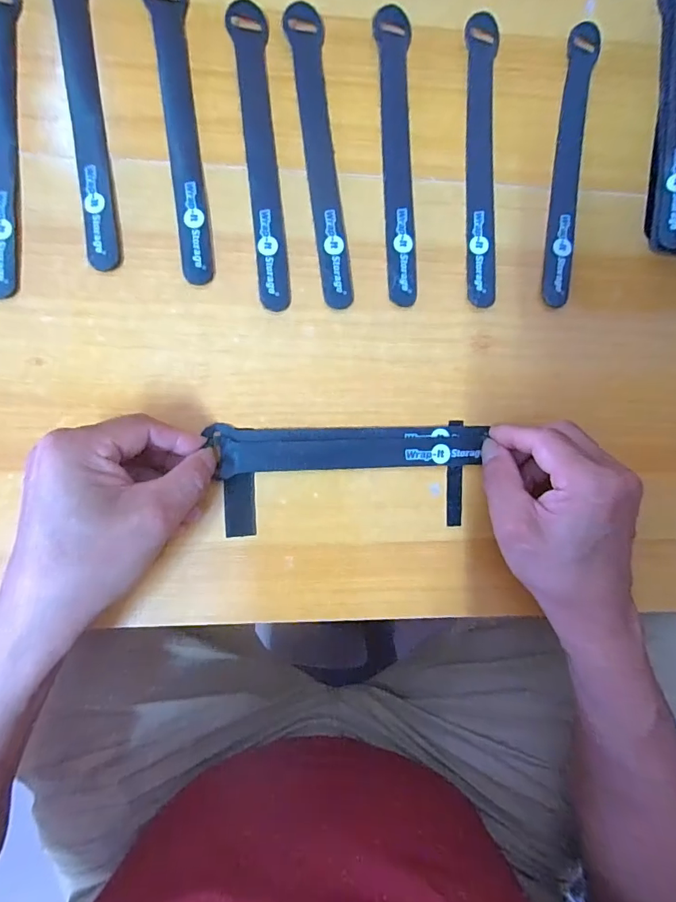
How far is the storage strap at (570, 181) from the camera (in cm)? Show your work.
Endpoints: (586, 22), (553, 307)
Real size: about 20.1 cm
Size in the image = sqrt((586 - 553)^2 + (307 - 22)^2) = 287 px
Focal length: about 460 px
Distance = focal length * real size / size in the image = 460 * 20.1 / 287 = 32.2 cm
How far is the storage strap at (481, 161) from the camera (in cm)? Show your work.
Endpoints: (481, 12), (481, 307)
Real size: about 20.3 cm
Size in the image = 307 - 12 = 295 px
Distance = focal length * real size / size in the image = 460 * 20.3 / 295 = 31.7 cm
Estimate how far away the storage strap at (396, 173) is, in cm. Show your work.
Endpoints: (390, 5), (398, 305)
Real size: about 20.3 cm
Size in the image = sqrt((398 - 390)^2 + (305 - 5)^2) = 300 px
Distance = focal length * real size / size in the image = 460 * 20.3 / 300 = 31.1 cm
